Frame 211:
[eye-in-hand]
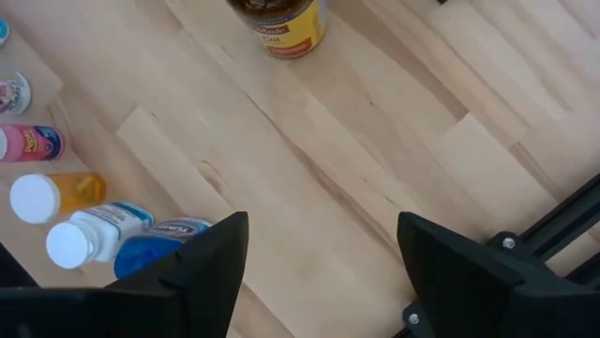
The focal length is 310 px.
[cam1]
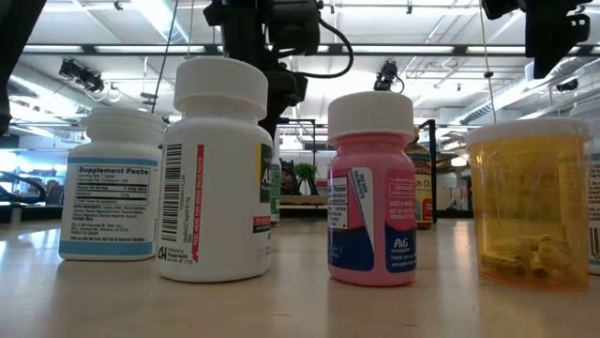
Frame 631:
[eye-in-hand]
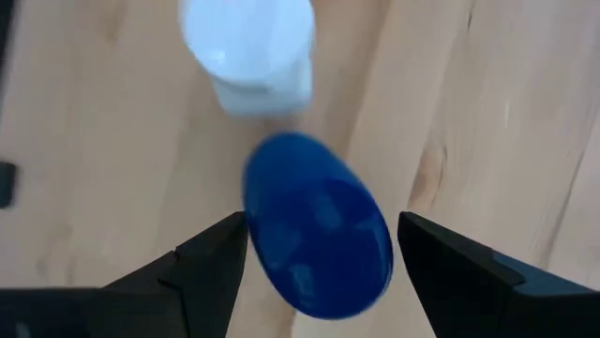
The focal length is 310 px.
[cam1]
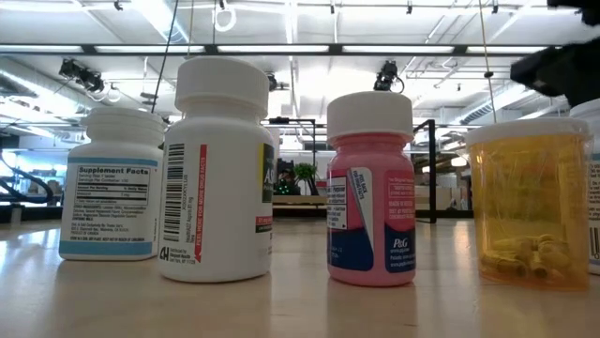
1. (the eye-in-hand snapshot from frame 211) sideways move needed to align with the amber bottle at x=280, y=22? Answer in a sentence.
My estimate is 0.023m left.
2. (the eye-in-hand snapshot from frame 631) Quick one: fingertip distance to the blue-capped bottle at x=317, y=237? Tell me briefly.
approx 0.026m
